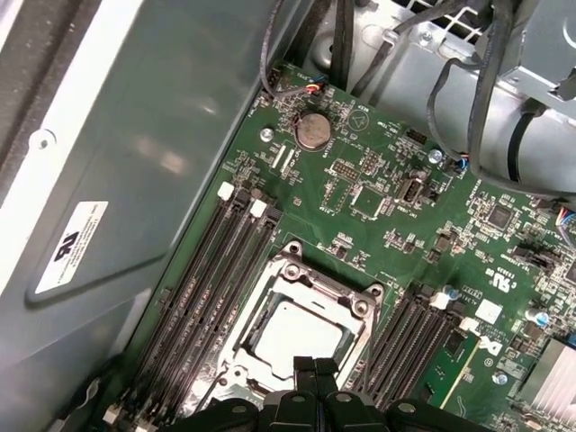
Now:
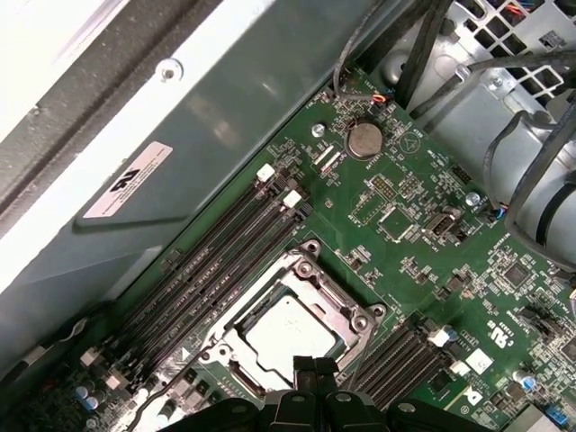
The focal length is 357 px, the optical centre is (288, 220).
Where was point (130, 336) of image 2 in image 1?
[146, 383]
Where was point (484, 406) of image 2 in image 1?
[507, 353]
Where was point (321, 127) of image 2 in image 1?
[268, 130]
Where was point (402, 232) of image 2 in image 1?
[377, 208]
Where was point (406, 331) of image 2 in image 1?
[407, 303]
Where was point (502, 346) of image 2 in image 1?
[506, 290]
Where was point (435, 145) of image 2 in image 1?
[383, 115]
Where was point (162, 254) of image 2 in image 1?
[153, 296]
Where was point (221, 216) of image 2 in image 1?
[198, 244]
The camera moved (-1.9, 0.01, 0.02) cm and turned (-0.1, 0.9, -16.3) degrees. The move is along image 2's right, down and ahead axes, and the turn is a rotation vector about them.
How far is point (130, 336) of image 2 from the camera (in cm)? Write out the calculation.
Match in image 1: (146, 383)
Lens distortion: small
Corrected for the turn = (146, 383) rotated by (0.1, -0.9, 16.3) degrees = (99, 336)
Disparity in x = 99 − 130 = -31 px
Pixels from centre = 99 − 288 = -189 px
Depth = (focal length × move right − pixels from centre × move ahead) ÷ disparity = (357 × (-1.9) − (-189) × 0.02) ÷ (-31) = (-678.3 − (-3.78)) ÷ (-31) = -674.52 ÷ (-31) = 21.8 cm
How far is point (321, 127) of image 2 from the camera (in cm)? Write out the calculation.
Match in image 1: (268, 130)
Lens distortion: small
Corrected for the turn = (268, 130) rotated by (0.1, -0.9, 16.3) degrees = (289, 127)
Disparity in x = 289 − 321 = -32 px
Pixels from centre = 289 − 288 = 1 px
Depth = (focal length × move right − pixels from centre × move ahead) ÷ disparity = (357 × (-1.9) − 1 × 0.02) ÷ (-32) = (-678.3 − 0.02) ÷ (-32) = -678.32 ÷ (-32) = 21.2 cm
